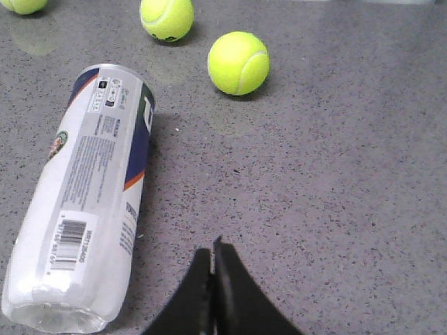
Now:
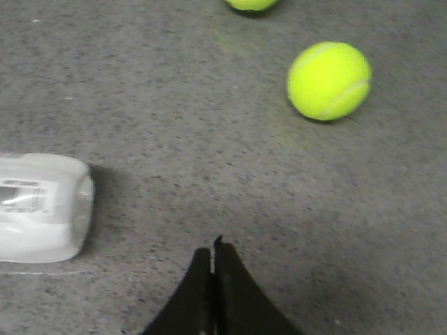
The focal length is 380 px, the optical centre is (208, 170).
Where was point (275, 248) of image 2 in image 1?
[221, 187]
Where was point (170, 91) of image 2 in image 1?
hidden
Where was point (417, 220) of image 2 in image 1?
[340, 153]
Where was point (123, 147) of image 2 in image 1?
hidden
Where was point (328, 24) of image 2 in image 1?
hidden
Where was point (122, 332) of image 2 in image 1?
hidden
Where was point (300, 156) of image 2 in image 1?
[231, 123]
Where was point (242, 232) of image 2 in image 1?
[189, 180]
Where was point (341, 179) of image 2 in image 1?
[269, 134]
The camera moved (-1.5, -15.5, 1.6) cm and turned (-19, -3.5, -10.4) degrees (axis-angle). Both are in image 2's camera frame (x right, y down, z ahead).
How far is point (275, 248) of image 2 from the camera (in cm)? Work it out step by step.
In image 1: (221, 187)
Lens distortion: small
Corrected for the turn = (221, 187) rotated by (19, 3.5, 10.4) degrees = (254, 63)
Parallax in y = 63 - 248 = -185 px
Pixels from centre = 63 - 170 = -107 px
Depth = (focal length * move down - pixels from centre * move ahead) / parallax = (380 * (-15.5) - (-107) * 1.6) / (-185) = (-5890 - (-171.2)) / (-185) = -5718.8 / (-185) = 30.9 cm
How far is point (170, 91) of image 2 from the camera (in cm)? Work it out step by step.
In image 1: hidden, so can't triangulate
Estimated depth ≈ 35.7 cm
